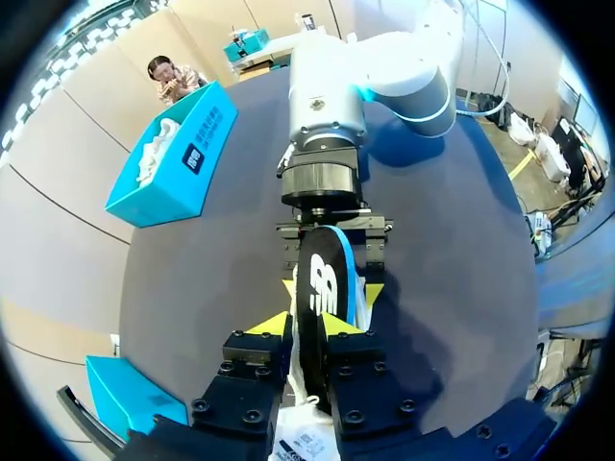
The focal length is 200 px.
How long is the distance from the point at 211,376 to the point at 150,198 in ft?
1.145

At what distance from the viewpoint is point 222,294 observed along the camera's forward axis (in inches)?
12.17

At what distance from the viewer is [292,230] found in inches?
9.35

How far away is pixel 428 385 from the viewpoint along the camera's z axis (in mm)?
177

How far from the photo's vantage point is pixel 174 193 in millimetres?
319

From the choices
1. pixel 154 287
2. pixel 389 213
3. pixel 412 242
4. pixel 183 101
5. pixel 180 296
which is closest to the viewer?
pixel 412 242

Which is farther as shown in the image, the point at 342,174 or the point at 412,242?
the point at 412,242

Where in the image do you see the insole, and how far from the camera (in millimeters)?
(323, 279), 136 millimeters

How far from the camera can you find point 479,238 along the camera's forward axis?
0.736 ft

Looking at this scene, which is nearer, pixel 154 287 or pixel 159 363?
pixel 159 363

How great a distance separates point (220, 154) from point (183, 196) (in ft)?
0.565

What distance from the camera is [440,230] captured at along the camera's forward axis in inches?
9.83

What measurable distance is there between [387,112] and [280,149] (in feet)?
0.825

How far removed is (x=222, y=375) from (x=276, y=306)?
0.726 ft

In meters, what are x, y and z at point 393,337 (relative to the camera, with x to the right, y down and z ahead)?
(0.113, 0.131, 0.220)

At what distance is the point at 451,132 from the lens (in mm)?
301

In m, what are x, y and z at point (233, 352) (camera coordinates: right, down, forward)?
(-0.031, 0.050, 0.073)

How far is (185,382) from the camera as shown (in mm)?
261
